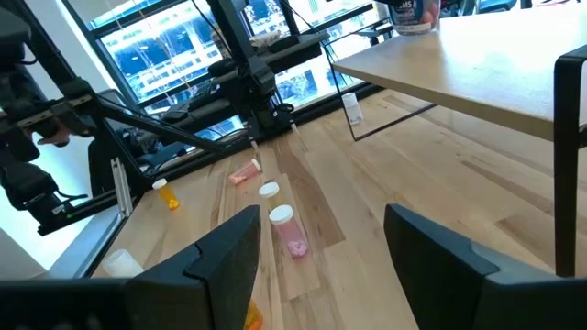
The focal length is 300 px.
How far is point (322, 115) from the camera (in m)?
0.750
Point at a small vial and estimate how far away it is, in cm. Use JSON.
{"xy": [160, 186], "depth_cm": 57.4}
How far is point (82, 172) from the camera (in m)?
2.405
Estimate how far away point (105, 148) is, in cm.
70.1
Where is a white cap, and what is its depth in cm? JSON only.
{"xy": [282, 214], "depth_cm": 32.4}
